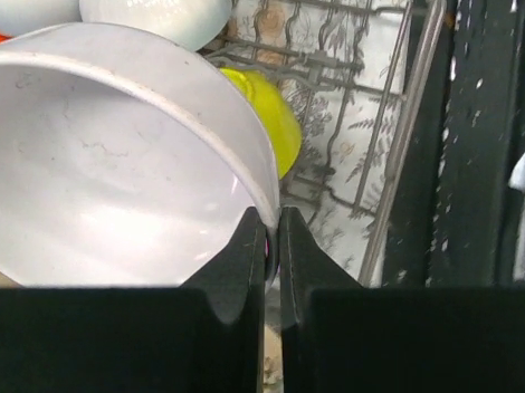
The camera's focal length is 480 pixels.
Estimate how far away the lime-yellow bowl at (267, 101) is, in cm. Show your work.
Actual size ≈ 7.3 cm
Edge pixels: (246, 71), (294, 161)
Size in pixels = √((294 - 246)² + (161 - 71)²) = 102 px
Distance = focal length · actual size / size in pixels = 480 · 7.3 / 102 = 34.4 cm
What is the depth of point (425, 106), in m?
0.364
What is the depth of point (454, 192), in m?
0.358
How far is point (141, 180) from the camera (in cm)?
18.6
